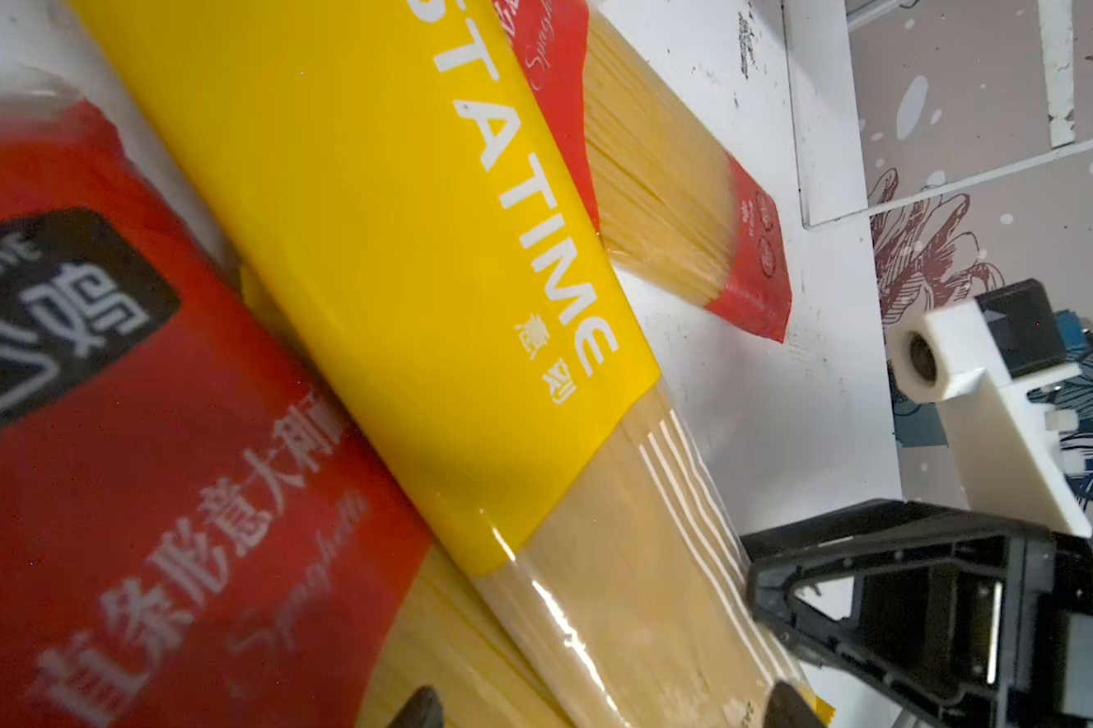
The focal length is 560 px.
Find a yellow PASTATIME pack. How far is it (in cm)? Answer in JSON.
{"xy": [300, 36], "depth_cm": 10.0}
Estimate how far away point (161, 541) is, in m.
0.083
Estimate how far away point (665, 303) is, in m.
0.272
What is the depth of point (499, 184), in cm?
12.2
